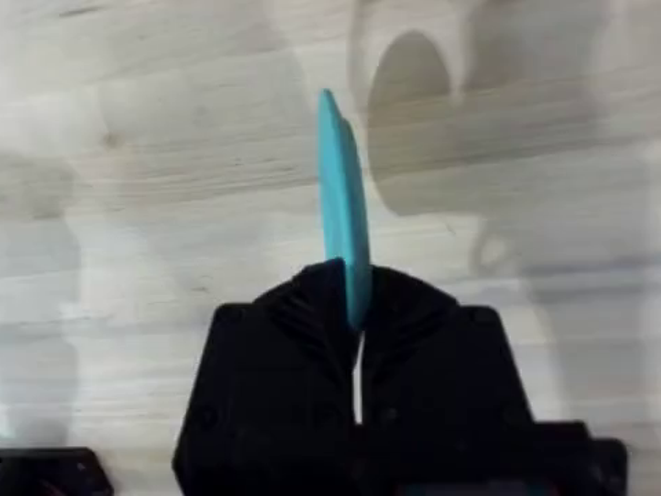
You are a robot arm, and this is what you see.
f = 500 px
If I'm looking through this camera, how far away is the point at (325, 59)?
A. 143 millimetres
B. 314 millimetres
B
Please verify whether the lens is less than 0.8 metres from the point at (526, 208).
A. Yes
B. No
A
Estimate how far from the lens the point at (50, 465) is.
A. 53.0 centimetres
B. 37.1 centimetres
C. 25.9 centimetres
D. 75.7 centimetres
A
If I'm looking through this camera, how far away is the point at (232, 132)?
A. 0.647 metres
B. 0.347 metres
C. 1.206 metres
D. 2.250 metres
B
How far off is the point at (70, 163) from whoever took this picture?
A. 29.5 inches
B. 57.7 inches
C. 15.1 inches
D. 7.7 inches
C
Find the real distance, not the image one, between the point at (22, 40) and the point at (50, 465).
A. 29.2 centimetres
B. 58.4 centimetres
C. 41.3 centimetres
C
